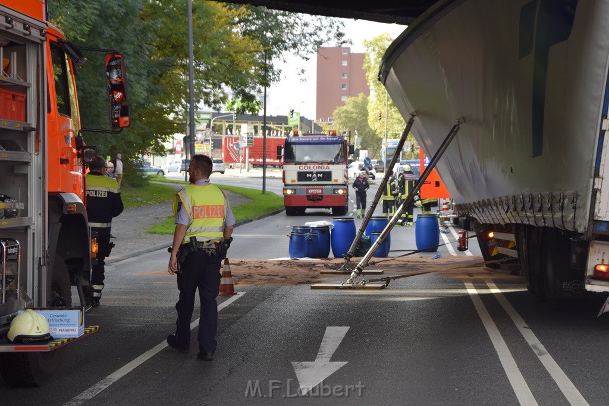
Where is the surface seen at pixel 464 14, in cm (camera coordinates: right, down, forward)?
(158, -186, 824)

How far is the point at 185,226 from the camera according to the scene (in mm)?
7324

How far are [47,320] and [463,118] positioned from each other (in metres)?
5.49

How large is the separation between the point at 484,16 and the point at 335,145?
25275mm

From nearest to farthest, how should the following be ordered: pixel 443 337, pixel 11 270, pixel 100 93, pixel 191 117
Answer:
pixel 11 270
pixel 443 337
pixel 100 93
pixel 191 117

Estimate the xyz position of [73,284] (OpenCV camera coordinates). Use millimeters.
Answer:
(-2250, 793, 8141)

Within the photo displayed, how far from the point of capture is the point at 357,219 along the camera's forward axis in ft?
98.6

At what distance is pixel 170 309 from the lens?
33.3 ft

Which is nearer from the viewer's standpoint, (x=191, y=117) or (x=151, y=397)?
(x=151, y=397)

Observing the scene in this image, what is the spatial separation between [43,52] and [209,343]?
2793mm

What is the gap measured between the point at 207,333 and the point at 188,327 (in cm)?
28

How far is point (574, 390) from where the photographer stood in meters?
6.11

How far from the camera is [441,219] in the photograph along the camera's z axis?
27.2 meters

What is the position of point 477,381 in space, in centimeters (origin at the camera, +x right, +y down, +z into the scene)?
(133, 137, 641)

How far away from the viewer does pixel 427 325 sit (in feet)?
29.4

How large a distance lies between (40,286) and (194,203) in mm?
1691

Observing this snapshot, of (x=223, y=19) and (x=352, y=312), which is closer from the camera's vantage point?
(x=352, y=312)

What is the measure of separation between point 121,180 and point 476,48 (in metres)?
27.2

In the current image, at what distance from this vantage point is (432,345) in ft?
25.7

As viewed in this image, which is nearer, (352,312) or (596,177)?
(596,177)

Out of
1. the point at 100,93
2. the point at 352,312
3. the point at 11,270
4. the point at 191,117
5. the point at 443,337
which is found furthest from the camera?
the point at 191,117

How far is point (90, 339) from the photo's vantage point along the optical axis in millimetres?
8258

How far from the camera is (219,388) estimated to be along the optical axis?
6.25 meters
